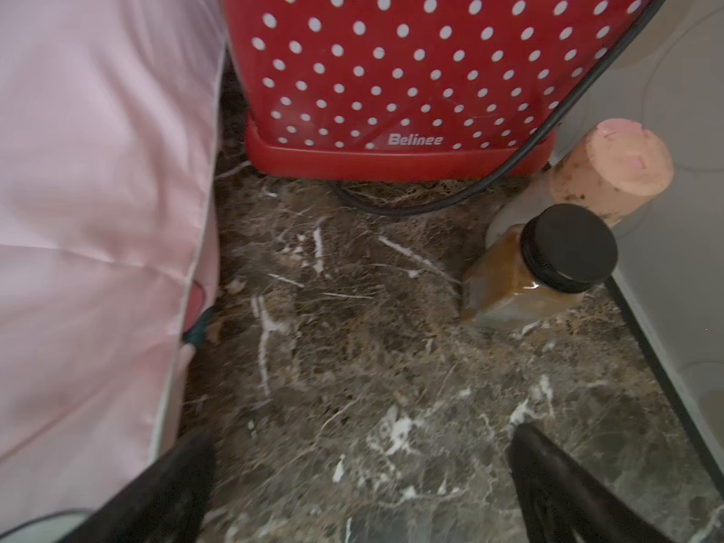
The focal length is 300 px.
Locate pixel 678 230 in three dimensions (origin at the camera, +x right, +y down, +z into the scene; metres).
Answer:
(0.267, -0.032, 0.258)

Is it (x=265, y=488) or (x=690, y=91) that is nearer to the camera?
(x=265, y=488)

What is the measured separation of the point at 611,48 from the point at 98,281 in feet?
1.012

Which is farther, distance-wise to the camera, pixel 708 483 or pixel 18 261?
pixel 708 483

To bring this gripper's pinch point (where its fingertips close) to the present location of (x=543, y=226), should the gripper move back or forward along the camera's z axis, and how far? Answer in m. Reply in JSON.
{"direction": "forward", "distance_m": 0.063}

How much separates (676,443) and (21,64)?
1.564 feet

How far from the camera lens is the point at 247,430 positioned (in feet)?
0.682

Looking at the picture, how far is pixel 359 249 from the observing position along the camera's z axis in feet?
0.863

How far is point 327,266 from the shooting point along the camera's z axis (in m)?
0.255

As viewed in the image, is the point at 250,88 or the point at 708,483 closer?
the point at 250,88

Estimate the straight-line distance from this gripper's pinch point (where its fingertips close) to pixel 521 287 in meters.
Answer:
0.127

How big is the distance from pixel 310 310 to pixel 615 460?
0.809 feet

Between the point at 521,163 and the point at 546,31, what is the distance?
4.59 inches

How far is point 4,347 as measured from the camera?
0.122 meters

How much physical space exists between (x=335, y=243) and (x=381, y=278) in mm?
49

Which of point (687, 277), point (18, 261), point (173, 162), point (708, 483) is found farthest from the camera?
point (687, 277)

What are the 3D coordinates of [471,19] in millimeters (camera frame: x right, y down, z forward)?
(60, -128, 166)

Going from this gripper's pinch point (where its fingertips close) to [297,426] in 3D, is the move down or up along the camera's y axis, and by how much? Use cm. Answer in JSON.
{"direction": "down", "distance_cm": 5.0}

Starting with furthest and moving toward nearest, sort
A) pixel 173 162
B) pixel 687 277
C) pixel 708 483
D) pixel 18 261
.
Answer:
1. pixel 687 277
2. pixel 708 483
3. pixel 173 162
4. pixel 18 261

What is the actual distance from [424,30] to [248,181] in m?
0.182

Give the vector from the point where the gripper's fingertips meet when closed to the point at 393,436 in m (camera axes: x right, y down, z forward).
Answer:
(0.023, 0.058, 0.120)

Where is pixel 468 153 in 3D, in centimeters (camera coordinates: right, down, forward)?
(9.0, -9.3, 25.9)

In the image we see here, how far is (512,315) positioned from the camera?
0.669 feet

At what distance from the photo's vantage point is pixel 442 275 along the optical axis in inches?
10.28

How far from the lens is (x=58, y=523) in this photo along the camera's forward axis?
116 mm

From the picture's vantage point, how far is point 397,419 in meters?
0.219

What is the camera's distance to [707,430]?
256 millimetres
